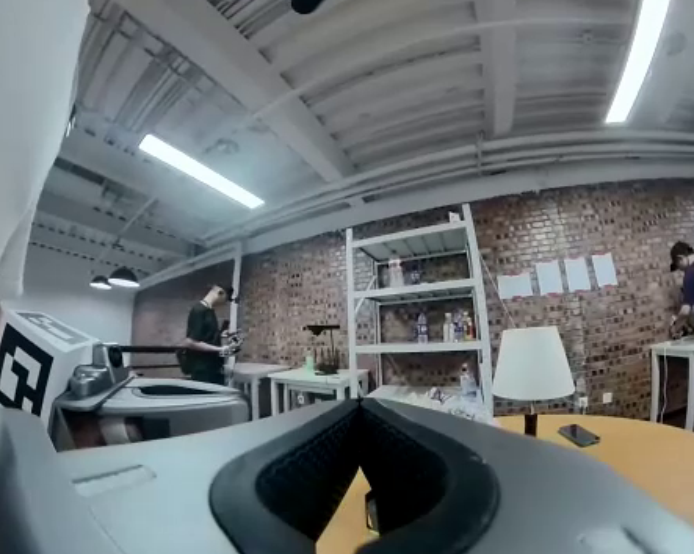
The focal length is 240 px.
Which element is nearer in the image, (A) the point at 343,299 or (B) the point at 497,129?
(B) the point at 497,129

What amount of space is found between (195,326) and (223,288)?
478mm

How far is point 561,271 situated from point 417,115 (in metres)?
1.855

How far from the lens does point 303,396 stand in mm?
2419

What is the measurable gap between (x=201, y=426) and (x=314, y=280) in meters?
2.655

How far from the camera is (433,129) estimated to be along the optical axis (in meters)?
1.941

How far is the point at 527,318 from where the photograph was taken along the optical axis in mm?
1671

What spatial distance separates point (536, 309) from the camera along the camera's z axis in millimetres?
1648

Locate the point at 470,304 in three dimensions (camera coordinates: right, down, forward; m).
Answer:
(1.087, 0.238, 1.909)

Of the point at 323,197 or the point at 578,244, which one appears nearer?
the point at 578,244

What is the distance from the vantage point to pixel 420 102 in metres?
1.657

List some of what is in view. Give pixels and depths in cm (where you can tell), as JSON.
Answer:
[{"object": "white lamp", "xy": [534, 366], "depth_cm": 42.8}, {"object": "phone", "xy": [578, 435]}]

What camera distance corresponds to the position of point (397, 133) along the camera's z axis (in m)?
2.033

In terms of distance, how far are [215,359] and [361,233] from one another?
1.926m

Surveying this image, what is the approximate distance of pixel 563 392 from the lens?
0.375m

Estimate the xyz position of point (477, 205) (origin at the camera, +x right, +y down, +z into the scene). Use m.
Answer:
(1.247, -0.700, 2.050)

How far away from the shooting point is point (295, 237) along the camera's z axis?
119.66 inches

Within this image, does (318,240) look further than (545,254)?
Yes
